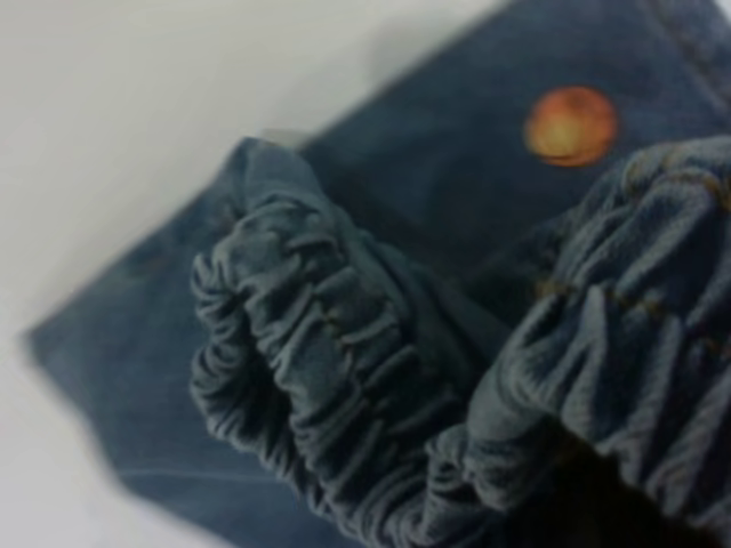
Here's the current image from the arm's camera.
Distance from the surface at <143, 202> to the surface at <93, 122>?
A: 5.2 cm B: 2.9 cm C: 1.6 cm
A

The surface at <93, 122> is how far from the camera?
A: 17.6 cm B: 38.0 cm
B

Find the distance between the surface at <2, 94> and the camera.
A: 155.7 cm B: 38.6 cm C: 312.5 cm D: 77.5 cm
B

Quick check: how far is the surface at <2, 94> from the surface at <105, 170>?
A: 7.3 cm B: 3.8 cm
A

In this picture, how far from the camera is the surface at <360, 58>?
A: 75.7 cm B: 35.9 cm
B

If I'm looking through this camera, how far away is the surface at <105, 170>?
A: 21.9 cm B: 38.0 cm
B

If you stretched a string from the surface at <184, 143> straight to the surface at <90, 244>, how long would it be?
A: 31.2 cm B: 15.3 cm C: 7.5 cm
C

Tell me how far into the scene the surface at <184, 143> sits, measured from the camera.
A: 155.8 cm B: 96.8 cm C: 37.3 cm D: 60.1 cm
C

